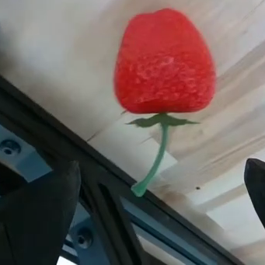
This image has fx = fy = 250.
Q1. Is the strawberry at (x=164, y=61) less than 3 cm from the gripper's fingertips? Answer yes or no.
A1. no

